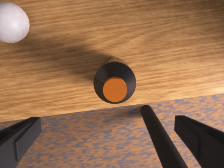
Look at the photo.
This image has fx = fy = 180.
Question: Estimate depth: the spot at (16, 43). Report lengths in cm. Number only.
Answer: 35.1

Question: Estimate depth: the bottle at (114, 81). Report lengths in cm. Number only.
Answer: 22.4

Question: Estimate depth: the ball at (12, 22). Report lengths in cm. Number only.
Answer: 28.7

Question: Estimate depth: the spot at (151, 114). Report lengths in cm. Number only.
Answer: 116.4

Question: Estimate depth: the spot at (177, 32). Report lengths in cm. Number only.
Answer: 34.4

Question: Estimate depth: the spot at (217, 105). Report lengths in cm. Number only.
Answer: 135.5

